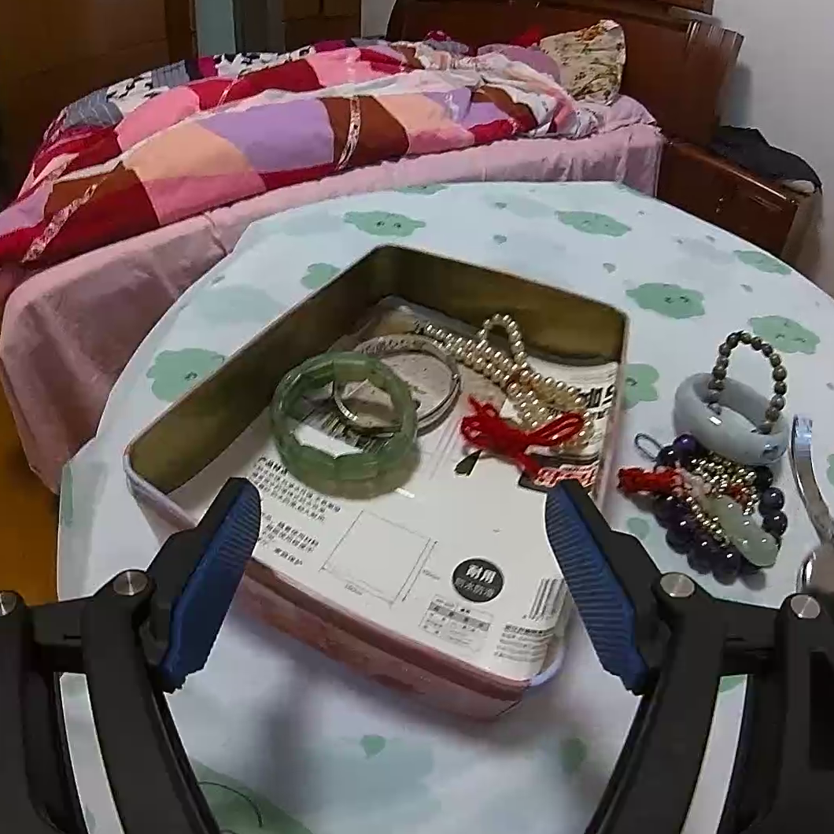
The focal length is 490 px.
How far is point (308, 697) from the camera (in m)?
0.124
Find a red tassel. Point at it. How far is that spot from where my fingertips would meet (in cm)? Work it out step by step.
Where the fingertips would meet: at (400, 484), depth ~ 13.1 cm
Red tassel: at (485, 428), depth ~ 21.1 cm
Ahead = object depth - fingertip depth = 21.1 - 13.1 = 8.0 cm
Right of the fingertips ~ 3.7 cm
Down from the fingertips ~ -0.4 cm
Straight-line distance = sqrt(ahead**2 + right**2 + down**2) = sqrt(8.0**2 + 3.7**2 + (-0.4)**2) = 8.8 cm
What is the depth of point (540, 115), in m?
1.197
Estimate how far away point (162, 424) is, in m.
0.156
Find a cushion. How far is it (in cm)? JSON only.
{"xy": [590, 55], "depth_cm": 143.6}
